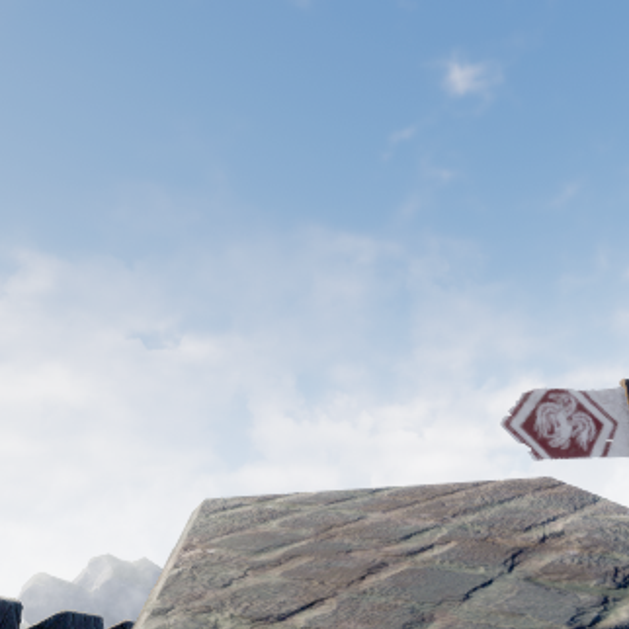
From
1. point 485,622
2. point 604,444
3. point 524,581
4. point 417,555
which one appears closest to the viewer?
point 485,622

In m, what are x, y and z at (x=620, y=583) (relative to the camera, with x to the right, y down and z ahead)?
(0.62, 0.55, 1.16)

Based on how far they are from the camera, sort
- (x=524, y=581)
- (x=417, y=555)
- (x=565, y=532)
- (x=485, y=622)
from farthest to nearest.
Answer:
(x=565, y=532)
(x=417, y=555)
(x=524, y=581)
(x=485, y=622)

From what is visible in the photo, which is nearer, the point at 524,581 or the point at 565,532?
the point at 524,581

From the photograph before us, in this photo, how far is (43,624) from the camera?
566cm

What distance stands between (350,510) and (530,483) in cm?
73

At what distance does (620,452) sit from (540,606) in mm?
11997

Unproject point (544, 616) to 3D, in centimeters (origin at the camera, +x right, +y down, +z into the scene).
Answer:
(41, 54, 104)

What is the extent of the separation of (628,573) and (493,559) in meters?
0.29

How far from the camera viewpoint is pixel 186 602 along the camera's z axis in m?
1.23

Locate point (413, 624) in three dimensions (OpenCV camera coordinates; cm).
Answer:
(18, 55, 105)

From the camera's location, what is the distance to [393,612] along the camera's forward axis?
3.63ft

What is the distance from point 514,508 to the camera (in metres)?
1.82

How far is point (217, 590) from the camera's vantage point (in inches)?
50.7

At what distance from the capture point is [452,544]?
150cm

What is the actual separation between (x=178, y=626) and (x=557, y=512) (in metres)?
1.15

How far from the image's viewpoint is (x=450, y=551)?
144 centimetres

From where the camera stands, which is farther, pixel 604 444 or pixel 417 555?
pixel 604 444

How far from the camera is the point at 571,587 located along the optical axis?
1163 millimetres

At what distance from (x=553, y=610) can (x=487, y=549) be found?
38 cm

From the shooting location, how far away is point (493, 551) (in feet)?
4.66

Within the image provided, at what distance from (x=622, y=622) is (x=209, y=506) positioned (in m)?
1.39
